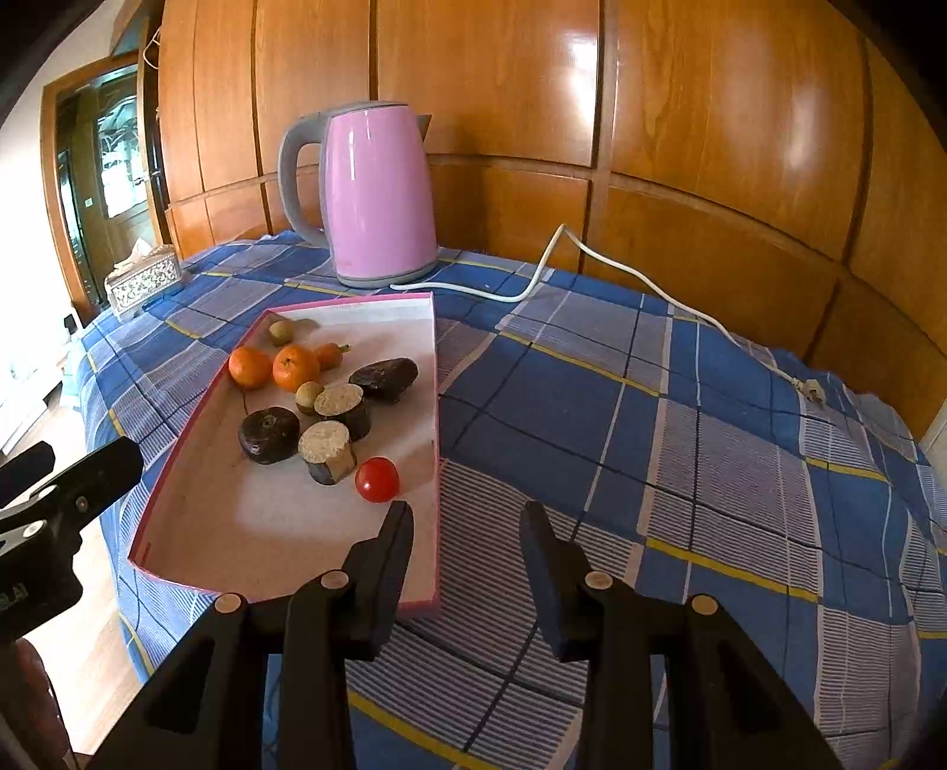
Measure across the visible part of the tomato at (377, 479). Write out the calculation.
Physical size ≈ 2.5 cm
Endpoints: (357, 490), (397, 470)
Apparent size = sqrt((397 - 357)^2 + (490 - 470)^2) = 45 px
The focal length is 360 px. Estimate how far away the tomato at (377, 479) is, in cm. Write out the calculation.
Distance from the camera = focal length * physical size / apparent size = 360 * 2.5 / 45 = 20.0 cm
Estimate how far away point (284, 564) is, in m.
0.170
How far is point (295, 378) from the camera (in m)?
0.256
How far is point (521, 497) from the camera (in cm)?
21.5
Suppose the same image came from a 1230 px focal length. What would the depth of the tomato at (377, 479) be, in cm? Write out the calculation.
Distance from the camera = focal length * physical size / apparent size = 1230 * 2.5 / 45 = 68.3 cm
